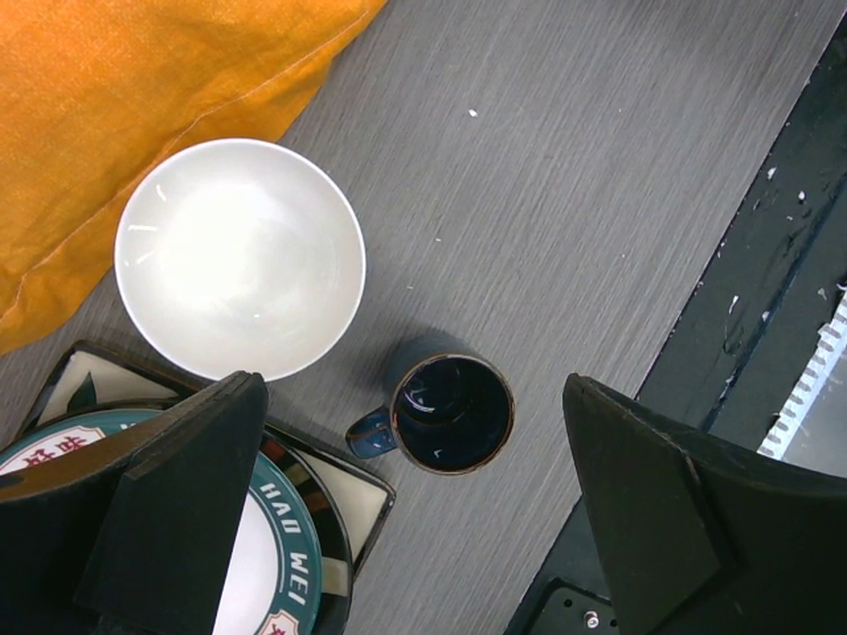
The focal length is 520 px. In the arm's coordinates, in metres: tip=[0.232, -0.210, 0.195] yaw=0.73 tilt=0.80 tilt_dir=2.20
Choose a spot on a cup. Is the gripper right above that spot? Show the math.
Cup: pixel (450, 412)
Where the gripper would land: (384, 324)
Gap right in the image ≈ 0.039 m
Gap up in the image ≈ -0.052 m
Image right, in the arm's axes = (cos(yaw), sin(yaw)) = (cos(0.73), sin(0.73)) = (0.745, 0.667)
Image up, in the arm's axes = (-sin(yaw), cos(yaw)) = (-0.667, 0.745)
Move = gap right × image right + gap up × image up = 0.039 × (0.745, 0.667) + (-0.052) × (-0.667, 0.745) = (0.064, -0.013) m
Goal = tip + move = (0.232, -0.210) + (0.064, -0.013) = (0.296, -0.223) m
Length of the move = √(0.064² + (-0.013)²) = 0.065 m
Lined up (within 0.02 m)? 0.065 ≥ 0.02, so no
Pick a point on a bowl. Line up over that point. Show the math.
Bowl: pixel (240, 259)
Where the gripper would land: (384, 324)
Gap right in the image ≈ -0.083 m
Gap up in the image ≈ 0.039 m
Image right, in the arm's axes = (cos(yaw), sin(yaw)) = (cos(0.73), sin(0.73)) = (0.745, 0.667)
Image up, in the arm's axes = (-sin(yaw), cos(yaw)) = (-0.667, 0.745)
Move = gap right × image right + gap up × image up = -0.083 × (0.745, 0.667) + 0.039 × (-0.667, 0.745) = (-0.088, -0.026) m
Goal = tip + move = (0.232, -0.210) + (-0.088, -0.026) = (0.144, -0.236) m
Length of the move = √((-0.088)² + (-0.026)²) = 0.092 m
Lined up before the move (within 0.02 m)? 0.092 ≥ 0.02, so no
